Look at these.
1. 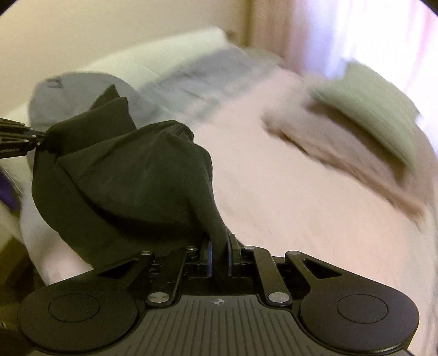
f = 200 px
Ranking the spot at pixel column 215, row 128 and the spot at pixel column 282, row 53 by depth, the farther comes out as the spot at pixel column 282, row 53.
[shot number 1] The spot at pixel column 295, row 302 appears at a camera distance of 5.5cm.
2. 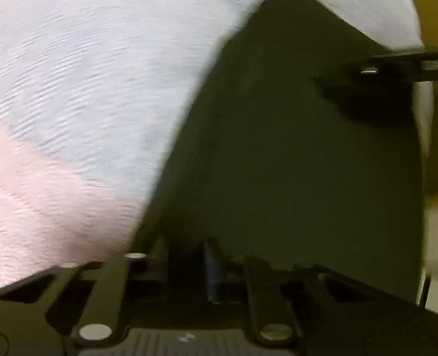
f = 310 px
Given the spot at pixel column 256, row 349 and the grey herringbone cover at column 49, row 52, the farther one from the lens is the grey herringbone cover at column 49, row 52.
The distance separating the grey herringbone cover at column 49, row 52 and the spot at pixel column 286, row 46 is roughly 18.8cm.
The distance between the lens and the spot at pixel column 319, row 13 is 26.0cm.
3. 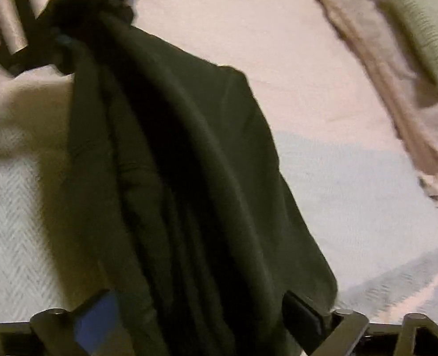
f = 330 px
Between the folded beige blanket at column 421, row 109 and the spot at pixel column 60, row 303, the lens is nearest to the spot at pixel column 60, row 303.
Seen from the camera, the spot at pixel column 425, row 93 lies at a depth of 67.3cm.
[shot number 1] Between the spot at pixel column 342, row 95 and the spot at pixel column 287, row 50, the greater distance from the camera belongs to the spot at pixel column 287, row 50.
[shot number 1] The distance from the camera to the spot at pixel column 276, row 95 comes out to 73.9cm.
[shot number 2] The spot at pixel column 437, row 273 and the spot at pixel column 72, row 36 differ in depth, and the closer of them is the spot at pixel column 72, row 36.
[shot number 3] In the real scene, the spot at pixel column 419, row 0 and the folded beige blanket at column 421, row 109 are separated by 33.0cm, point to point.
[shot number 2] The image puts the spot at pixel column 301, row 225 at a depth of 20.6cm.
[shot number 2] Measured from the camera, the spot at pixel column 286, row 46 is 23.8cm away.
